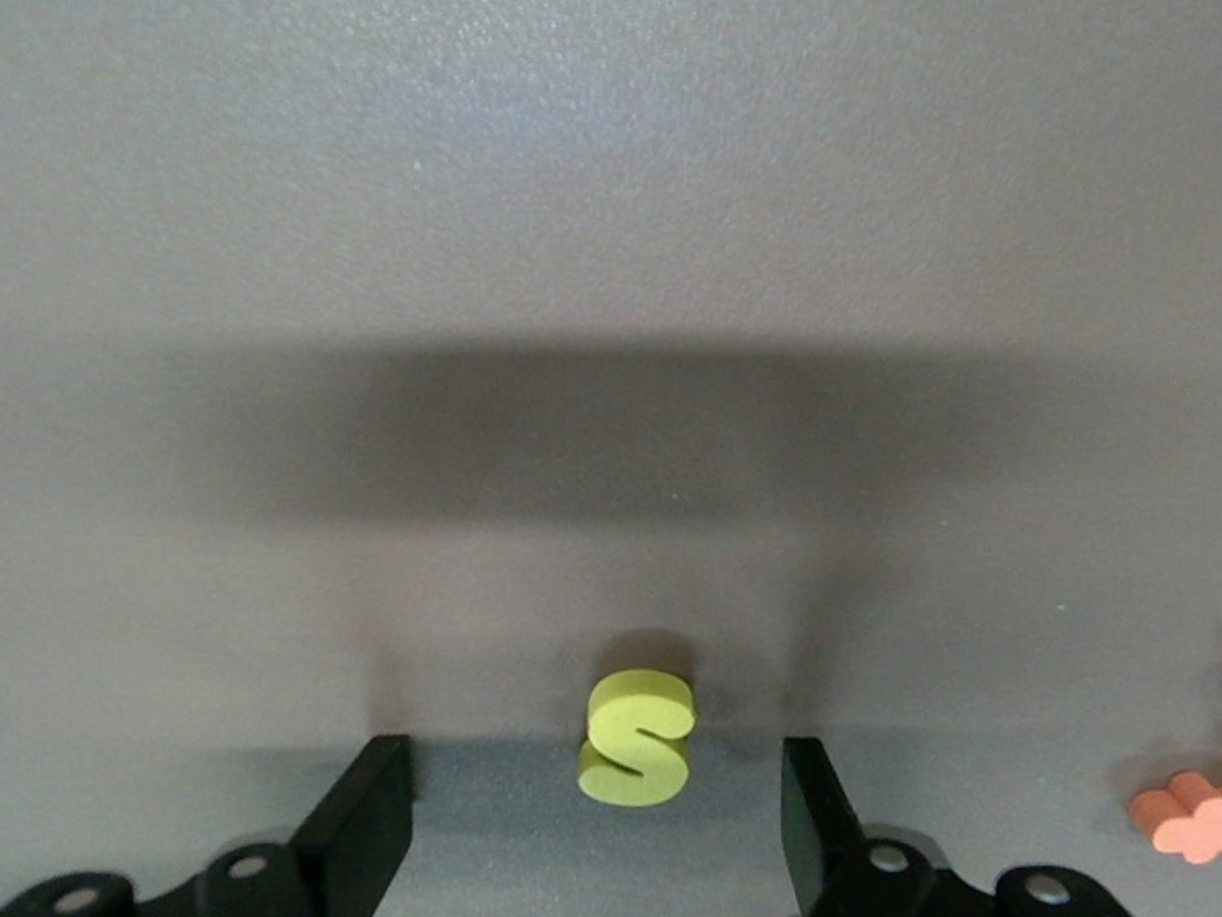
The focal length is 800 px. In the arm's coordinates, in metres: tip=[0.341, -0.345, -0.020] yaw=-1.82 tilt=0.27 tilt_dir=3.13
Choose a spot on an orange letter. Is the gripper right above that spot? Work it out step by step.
Orange letter: pixel (1218, 807)
Going straight down, the gripper lands at: (596, 767)
Gap right in the picture: about 0.123 m
Gap up in the picture: about -0.005 m
Picture right, in the arm's axes = (cos(yaw), sin(yaw)) = (cos(-1.82), sin(-1.82)) = (-0.247, -0.969)
Picture up, in the arm's axes = (-sin(yaw), cos(yaw)) = (0.969, -0.247)
Move = gap right * picture right + gap up * picture up = 0.123 * (-0.247, -0.969) + (-0.005) * (0.969, -0.247) = (-0.035, -0.118) m
Goal = tip + move = (0.341, -0.345) + (-0.035, -0.118) = (0.306, -0.463) m
Length of the move = sqrt((-0.035)^2 + (-0.118)^2) = 0.123 m
Lined up (within 0.02 m)? 0.123 >= 0.02, so no
